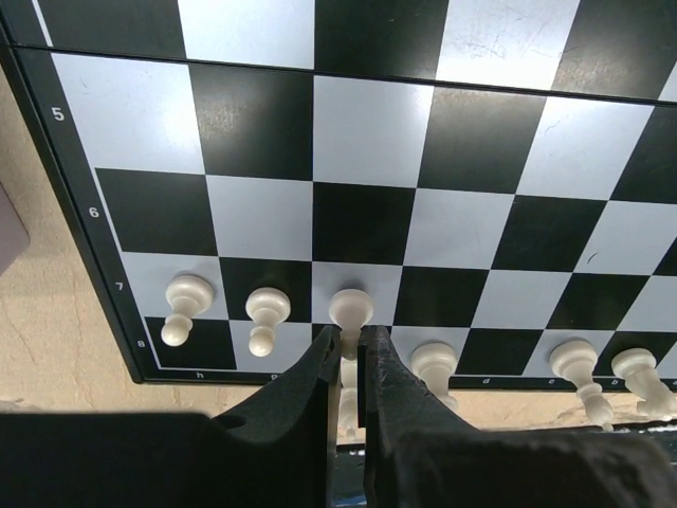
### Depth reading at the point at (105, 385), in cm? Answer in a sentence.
The point at (105, 385) sits about 23.5 centimetres away.

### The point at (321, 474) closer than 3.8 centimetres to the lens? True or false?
false

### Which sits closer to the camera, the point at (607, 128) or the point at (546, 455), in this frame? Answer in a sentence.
Pretty sure it's the point at (546, 455).

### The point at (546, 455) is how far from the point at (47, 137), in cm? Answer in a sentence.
The distance is about 14.5 centimetres.

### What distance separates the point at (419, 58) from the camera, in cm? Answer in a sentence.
I'd estimate 11.4 centimetres.

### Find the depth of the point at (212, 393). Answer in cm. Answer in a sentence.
It's about 23.9 centimetres away.

